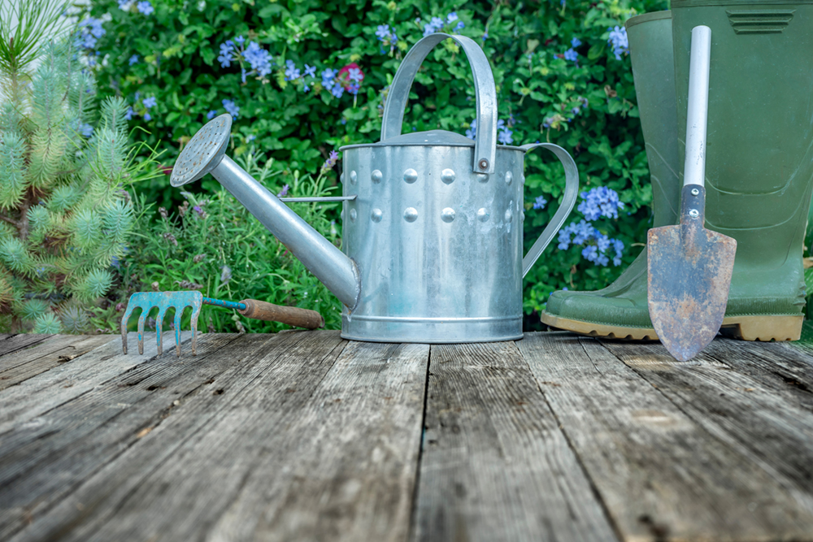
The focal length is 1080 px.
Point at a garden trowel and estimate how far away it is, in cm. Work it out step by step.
Pixel: (690, 243)
Edges: (683, 360), (702, 26)
Apparent span = √((702 - 683)² + (360 - 26)²) = 335 px
Actual span ≈ 30.7 cm
Distance = focal length · actual span / apparent span = 1080 · 30.7 / 335 = 99.0 cm
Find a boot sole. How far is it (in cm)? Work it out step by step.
Pixel: (728, 329)
Edges: (543, 322), (799, 329)
Apparent span = √((799 - 543)² + (329 - 322)²) = 256 px
Actual span ≈ 25.7 cm
Distance = focal length · actual span / apparent span = 1080 · 25.7 / 256 = 108.4 cm
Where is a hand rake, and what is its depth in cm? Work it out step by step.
Pixel: (196, 311)
Edges: (124, 314), (318, 313)
Apparent span = √((318 - 124)² + (314 - 313)²) = 194 px
Actual span ≈ 19.6 cm
Distance = focal length · actual span / apparent span = 1080 · 19.6 / 194 = 109.1 cm
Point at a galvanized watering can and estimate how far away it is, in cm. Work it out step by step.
Pixel: (411, 218)
Edges: (177, 166), (541, 251)
Apparent span = √((541 - 177)² + (251 - 166)²) = 374 px
Actual span ≈ 37.8 cm
Distance = focal length · actual span / apparent span = 1080 · 37.8 / 374 = 109.2 cm
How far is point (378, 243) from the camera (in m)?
1.096
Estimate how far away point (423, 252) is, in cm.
108.2
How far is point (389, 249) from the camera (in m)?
1.091
